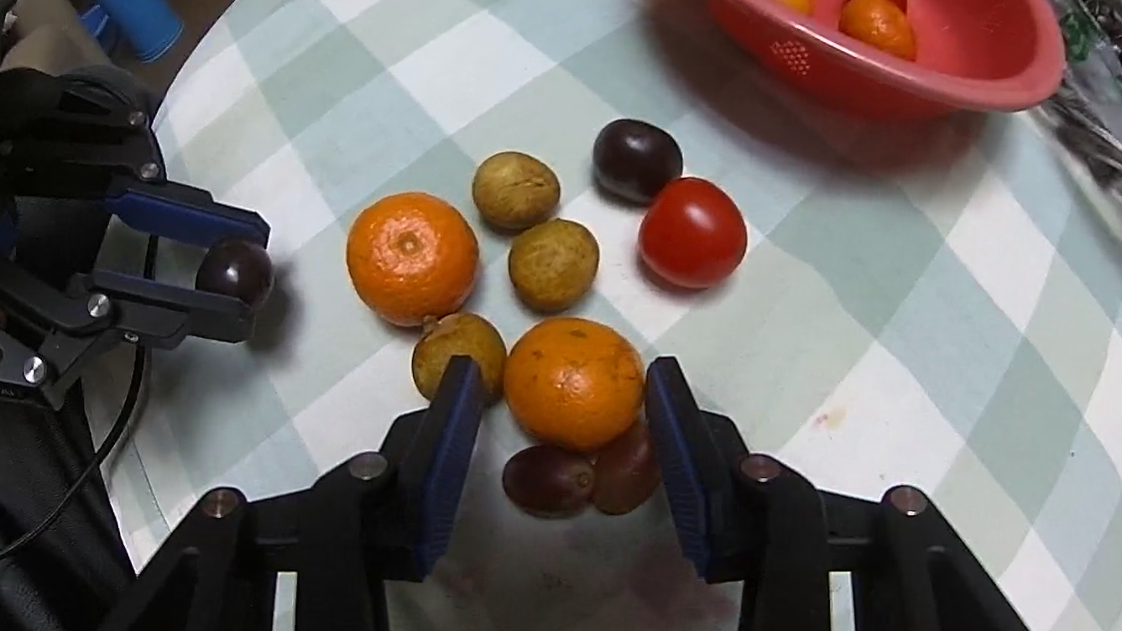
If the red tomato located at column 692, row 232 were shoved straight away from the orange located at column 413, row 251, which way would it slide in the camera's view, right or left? right
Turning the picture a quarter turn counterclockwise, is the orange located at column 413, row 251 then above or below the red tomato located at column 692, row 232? below
